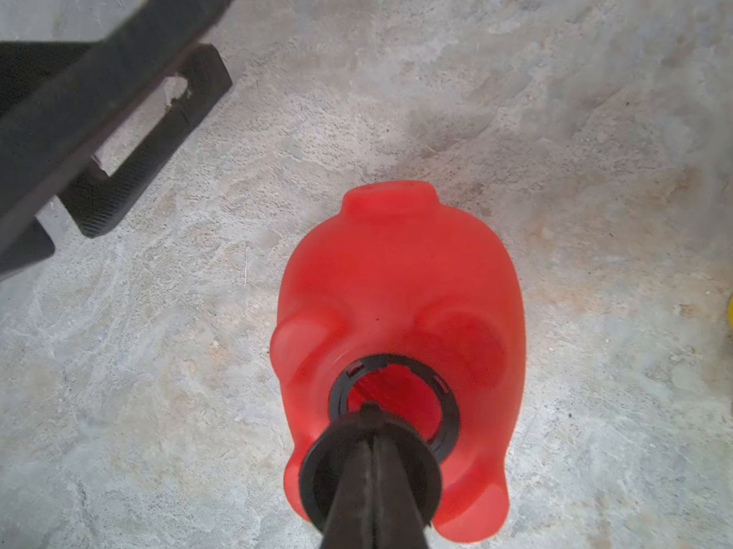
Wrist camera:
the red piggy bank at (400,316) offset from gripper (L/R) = 0.9 centimeters to the right
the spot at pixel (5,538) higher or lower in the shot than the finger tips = Lower
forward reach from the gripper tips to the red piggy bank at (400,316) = 3.2 centimeters
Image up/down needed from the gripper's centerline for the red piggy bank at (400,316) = Up
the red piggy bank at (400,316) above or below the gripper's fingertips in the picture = Above
